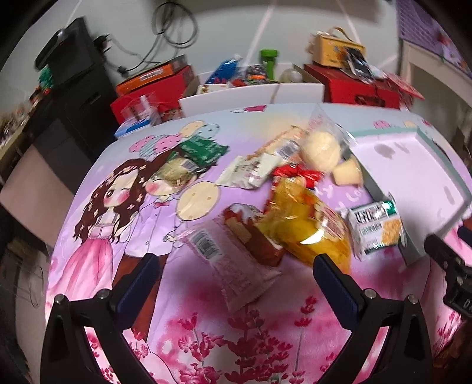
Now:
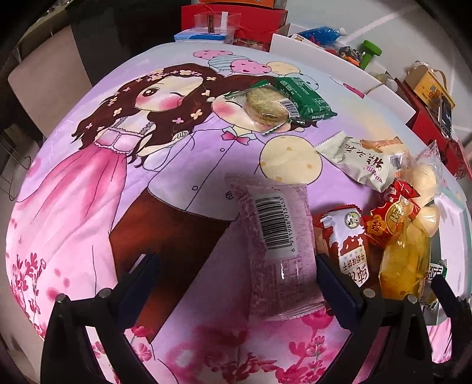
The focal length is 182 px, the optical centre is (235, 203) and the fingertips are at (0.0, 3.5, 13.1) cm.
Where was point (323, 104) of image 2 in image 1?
[213, 146]
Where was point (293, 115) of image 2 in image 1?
[192, 169]
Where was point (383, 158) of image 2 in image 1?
[262, 158]
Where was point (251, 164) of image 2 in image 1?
[172, 216]
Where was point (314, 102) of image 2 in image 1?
[206, 149]
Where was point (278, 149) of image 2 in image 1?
[187, 198]
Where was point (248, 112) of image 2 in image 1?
[167, 182]
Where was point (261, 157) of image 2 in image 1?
[177, 209]
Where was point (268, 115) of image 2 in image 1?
[175, 179]
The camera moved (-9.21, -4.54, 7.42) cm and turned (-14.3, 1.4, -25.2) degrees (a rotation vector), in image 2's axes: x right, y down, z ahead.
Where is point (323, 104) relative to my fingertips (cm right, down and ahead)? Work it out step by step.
In image 1: (213, 146)
Lens distortion: too large to triangulate
Depth ≈ 17.9 cm
Right of the camera ≈ 10.8 cm
Down from the camera ≈ -12.0 cm
From the fingertips = (right, down, depth) - fingertips = (10.8, -12.0, 17.9) - (0.0, 3.5, 13.1) = (10.8, -15.5, 4.8) cm
Between the fingers? no
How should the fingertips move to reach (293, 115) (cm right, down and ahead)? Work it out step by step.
In image 1: (192, 169)
Lens distortion: too large to triangulate
Depth ≈ 17.1 cm
Right of the camera ≈ 6.2 cm
Down from the camera ≈ -9.4 cm
From the fingertips = (right, down, depth) - fingertips = (6.2, -9.4, 17.1) - (0.0, 3.5, 13.1) = (6.2, -12.9, 4.0) cm
Between the fingers? no
